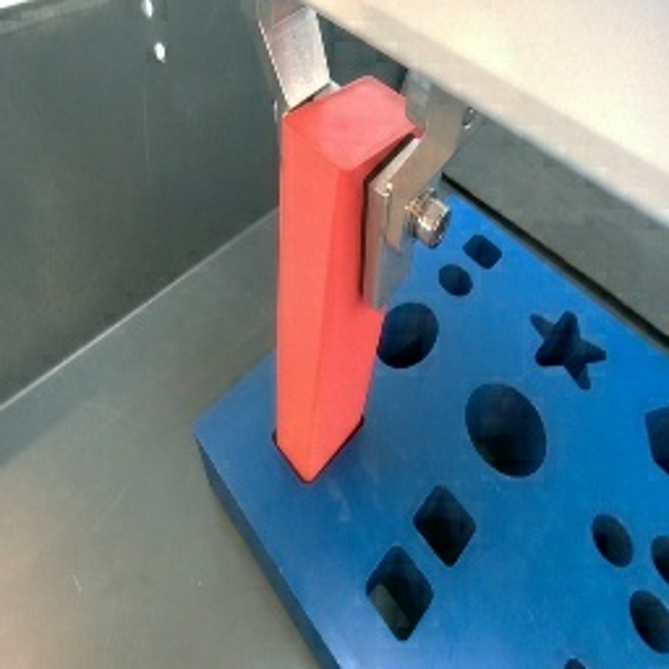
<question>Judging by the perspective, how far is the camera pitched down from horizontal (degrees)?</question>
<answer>50</answer>
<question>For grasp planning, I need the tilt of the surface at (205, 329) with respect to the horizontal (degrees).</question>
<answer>0</answer>
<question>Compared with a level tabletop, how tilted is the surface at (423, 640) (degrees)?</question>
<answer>1</answer>
